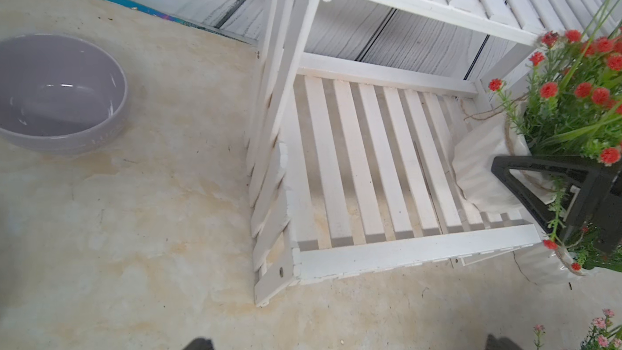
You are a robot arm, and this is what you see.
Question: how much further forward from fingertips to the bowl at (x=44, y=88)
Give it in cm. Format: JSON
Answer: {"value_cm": 24.4}

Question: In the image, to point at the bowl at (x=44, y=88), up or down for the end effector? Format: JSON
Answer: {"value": "up"}

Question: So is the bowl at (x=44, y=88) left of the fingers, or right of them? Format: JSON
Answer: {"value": "left"}

